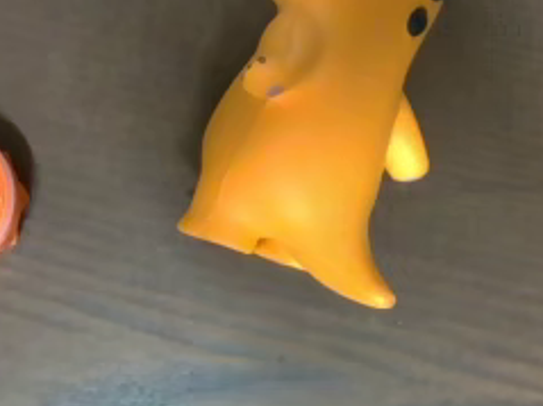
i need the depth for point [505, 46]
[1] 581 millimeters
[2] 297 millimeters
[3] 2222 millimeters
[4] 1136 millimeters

[2]

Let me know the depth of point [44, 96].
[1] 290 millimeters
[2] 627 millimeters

[1]

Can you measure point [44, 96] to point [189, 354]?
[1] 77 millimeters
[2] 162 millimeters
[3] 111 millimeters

[3]

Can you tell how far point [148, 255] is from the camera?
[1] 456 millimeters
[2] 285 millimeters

[2]

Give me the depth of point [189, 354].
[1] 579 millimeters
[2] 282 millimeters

[2]

